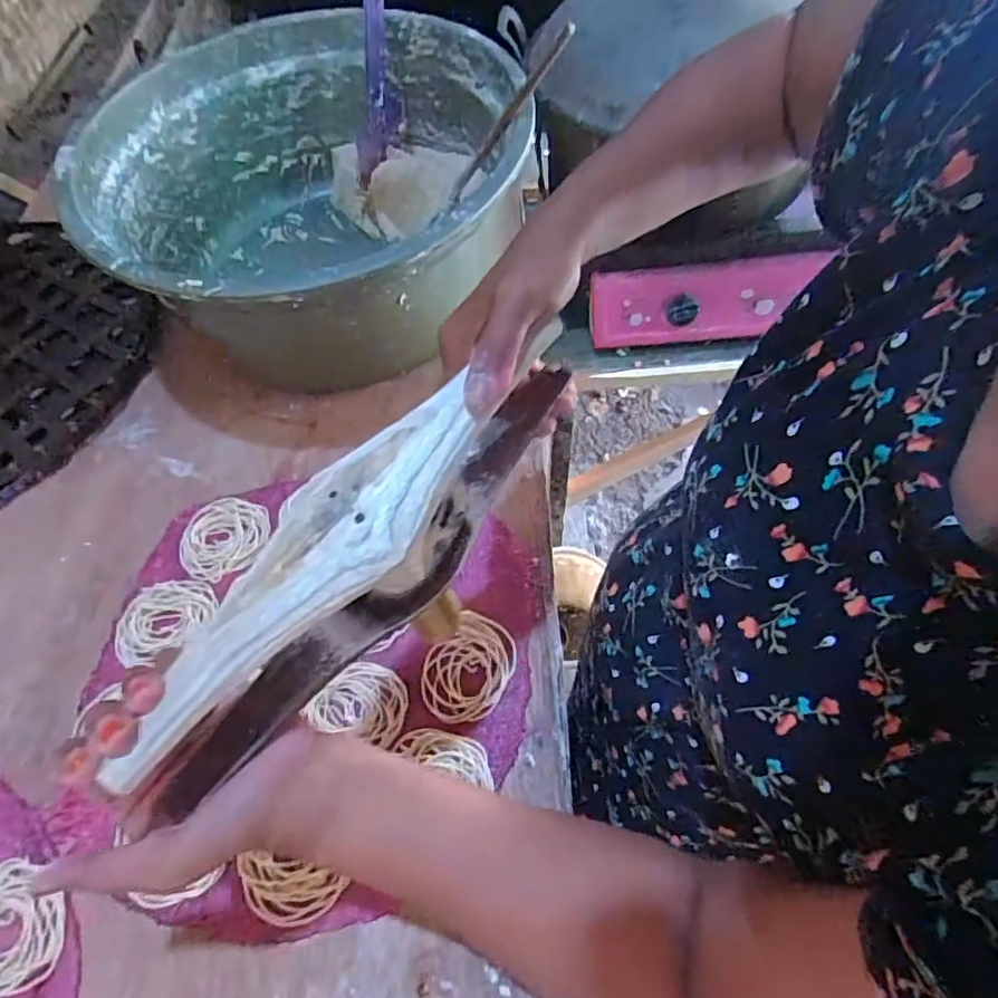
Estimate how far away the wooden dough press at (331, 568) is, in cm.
32.2
